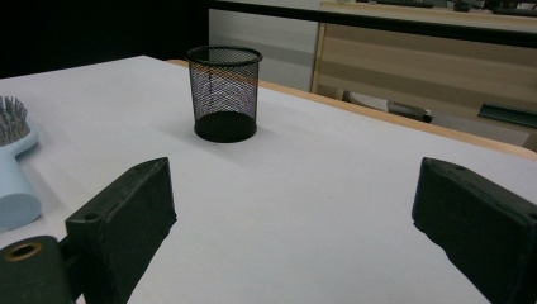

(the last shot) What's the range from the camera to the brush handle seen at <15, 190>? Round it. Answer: It's about 20 centimetres away.
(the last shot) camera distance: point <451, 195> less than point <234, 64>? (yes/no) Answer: Yes
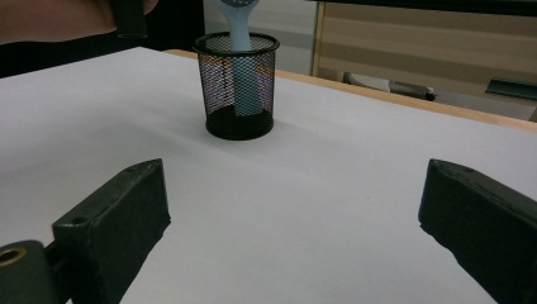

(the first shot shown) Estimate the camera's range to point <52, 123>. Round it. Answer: 35 centimetres or so.
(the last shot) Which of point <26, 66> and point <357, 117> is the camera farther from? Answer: I think point <26, 66>.
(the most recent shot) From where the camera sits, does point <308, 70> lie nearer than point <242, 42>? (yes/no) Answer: No
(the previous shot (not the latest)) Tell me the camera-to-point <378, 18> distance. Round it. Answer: About 100 centimetres.
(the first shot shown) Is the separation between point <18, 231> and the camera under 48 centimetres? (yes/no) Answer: Yes
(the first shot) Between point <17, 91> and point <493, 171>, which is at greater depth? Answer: Point <17, 91> is deeper.
